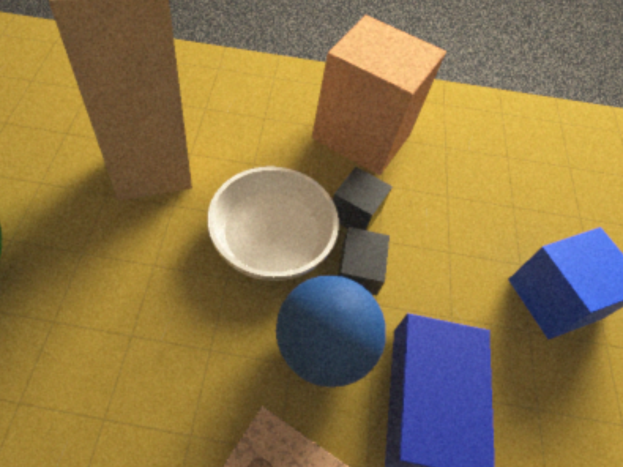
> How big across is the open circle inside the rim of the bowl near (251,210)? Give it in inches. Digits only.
3.4
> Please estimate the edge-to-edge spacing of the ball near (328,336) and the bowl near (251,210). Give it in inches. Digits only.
0.6
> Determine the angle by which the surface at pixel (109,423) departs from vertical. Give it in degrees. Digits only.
90
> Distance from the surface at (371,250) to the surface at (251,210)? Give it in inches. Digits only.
3.8
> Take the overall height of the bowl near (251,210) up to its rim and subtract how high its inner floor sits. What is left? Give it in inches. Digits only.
0.7
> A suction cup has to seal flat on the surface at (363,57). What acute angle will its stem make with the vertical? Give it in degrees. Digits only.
0
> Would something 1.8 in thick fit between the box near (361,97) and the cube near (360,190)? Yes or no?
no
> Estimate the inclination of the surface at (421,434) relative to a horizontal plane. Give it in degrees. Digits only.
0
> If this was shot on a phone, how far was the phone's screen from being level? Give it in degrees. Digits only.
32
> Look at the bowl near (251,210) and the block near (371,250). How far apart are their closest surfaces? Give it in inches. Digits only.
0.3
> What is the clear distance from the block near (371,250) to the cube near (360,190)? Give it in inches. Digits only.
0.3
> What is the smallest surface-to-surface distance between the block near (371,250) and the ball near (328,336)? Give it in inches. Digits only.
0.6
